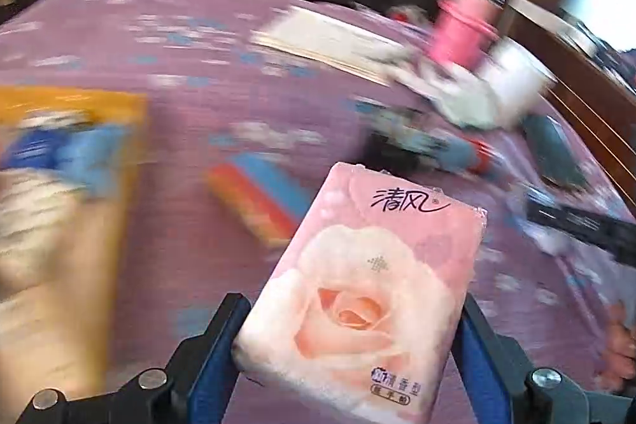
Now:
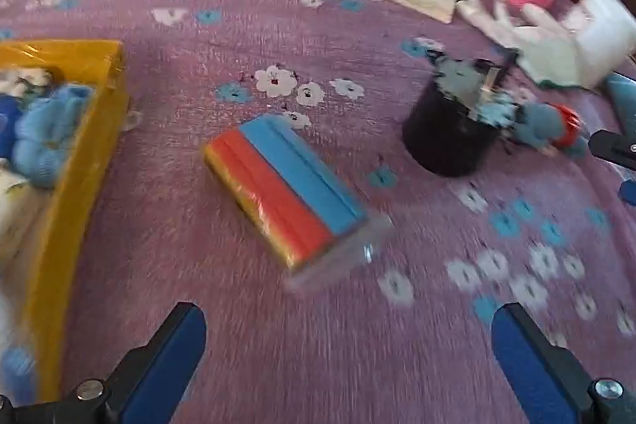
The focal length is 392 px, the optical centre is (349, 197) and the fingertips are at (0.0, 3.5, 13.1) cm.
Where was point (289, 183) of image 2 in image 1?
[274, 197]
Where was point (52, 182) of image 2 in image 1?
[93, 195]
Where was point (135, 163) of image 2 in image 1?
[150, 187]
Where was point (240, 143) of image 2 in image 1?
[237, 171]
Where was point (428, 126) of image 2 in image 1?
[369, 158]
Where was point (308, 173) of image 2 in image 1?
[286, 191]
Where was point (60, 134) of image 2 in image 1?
[98, 160]
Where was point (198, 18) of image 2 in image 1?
[187, 82]
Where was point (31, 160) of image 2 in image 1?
[76, 176]
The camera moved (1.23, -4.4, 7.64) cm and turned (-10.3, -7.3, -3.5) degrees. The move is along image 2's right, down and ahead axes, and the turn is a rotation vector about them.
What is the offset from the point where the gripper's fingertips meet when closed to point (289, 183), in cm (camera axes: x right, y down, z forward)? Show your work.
Same point in image 1: (274, 197)
Lens distortion: small
With the camera's turn undone = (274, 197) rotated by (10.3, 7.3, 3.5) degrees = (326, 123)
Parallax in y = 123 - 183 = -60 px
Pixels from centre = 123 - 197 = -74 px
Depth = (focal length * move down - pixels from centre * move ahead) / parallax = (392 * (-4.4) - (-74) * 7.64) / (-60) = (-1724.8 - (-565.36)) / (-60) = -1159.44 / (-60) = 19.3 cm
Right of the camera = (x - centre x) * depth / focal length = (289 - 349) * 19.3 / 392 = -3.0 cm
Down from the camera = (y - centre y) * depth / focal length = (183 - 197) * 19.3 / 392 = -0.7 cm
From the fingertips = (right, down, depth) - fingertips = (-3.0, -0.7, 19.3) - (0.0, 3.5, 13.1) = (-3.0, -4.2, 6.2) cm
Between the fingers? no
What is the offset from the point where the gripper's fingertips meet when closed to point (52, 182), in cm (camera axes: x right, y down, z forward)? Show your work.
Same point in image 1: (93, 195)
Lens distortion: too large to triangulate
Depth by eye ~ 15.5 cm
Right of the camera ~ -14.9 cm
Down from the camera ~ -0.8 cm
From the fingertips = (right, down, depth) - fingertips = (-14.9, -0.8, 15.5) - (0.0, 3.5, 13.1) = (-14.9, -4.3, 2.4) cm
Between the fingers? no
